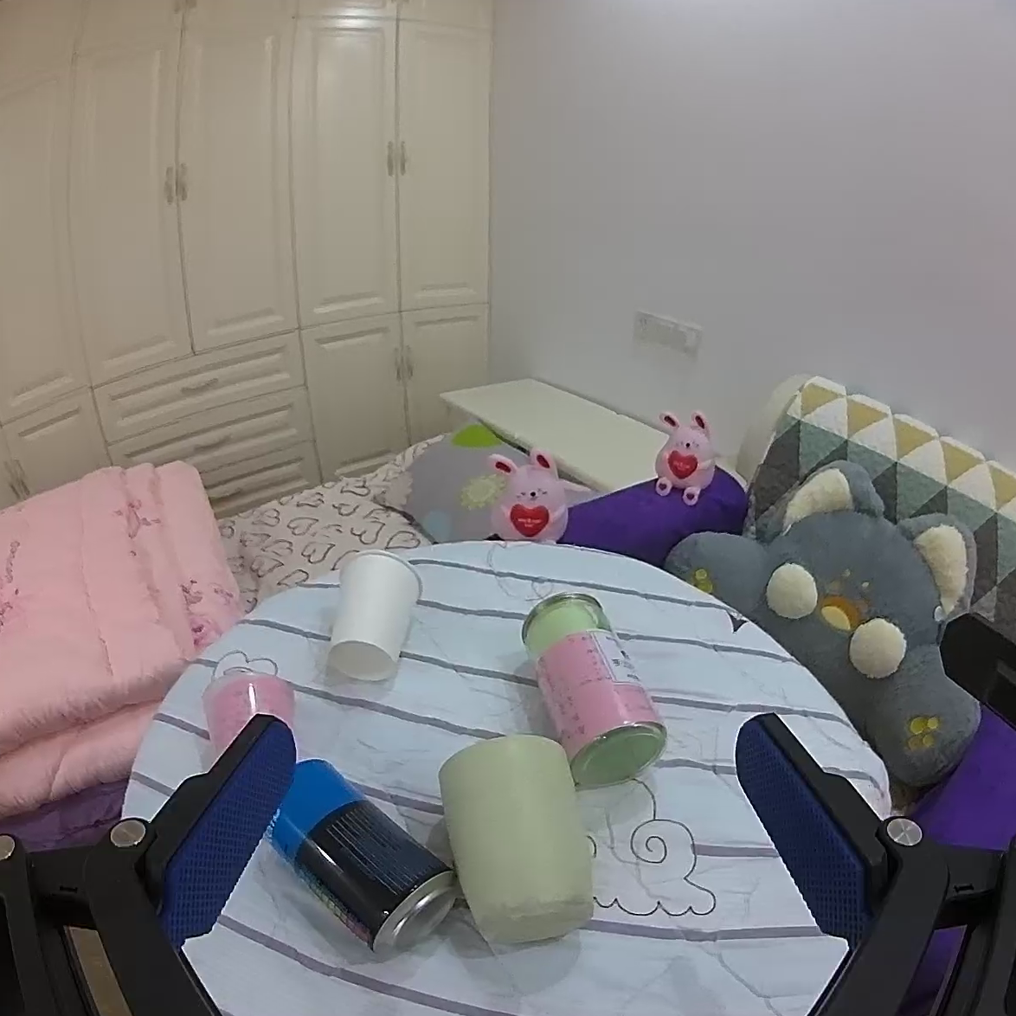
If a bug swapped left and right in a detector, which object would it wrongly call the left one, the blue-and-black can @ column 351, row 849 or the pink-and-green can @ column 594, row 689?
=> The pink-and-green can
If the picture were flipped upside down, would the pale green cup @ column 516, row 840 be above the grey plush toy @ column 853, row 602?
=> Yes
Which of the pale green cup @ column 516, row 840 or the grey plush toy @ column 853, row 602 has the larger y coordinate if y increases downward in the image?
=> The pale green cup
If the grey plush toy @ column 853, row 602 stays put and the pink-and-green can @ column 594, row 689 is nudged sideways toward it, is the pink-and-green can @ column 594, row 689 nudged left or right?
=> Right
